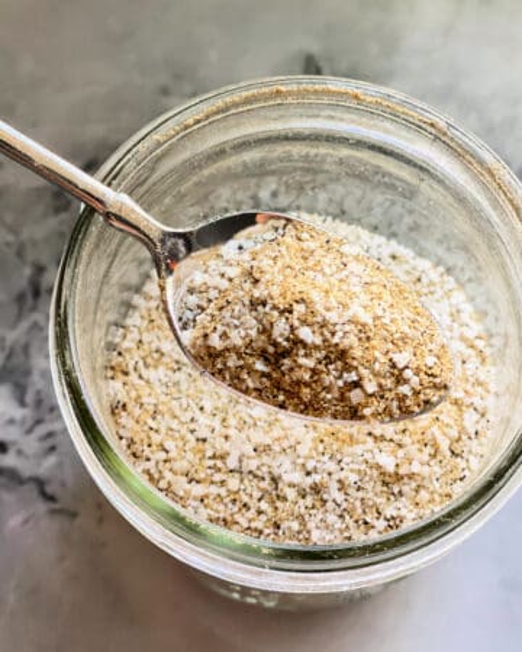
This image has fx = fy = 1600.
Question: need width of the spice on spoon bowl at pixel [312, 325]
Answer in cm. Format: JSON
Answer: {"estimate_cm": 3.0}

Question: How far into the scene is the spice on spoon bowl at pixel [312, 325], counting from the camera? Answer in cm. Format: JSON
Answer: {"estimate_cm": 26.6}

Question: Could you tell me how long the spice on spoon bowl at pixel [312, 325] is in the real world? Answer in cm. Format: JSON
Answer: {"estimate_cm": 4.8}

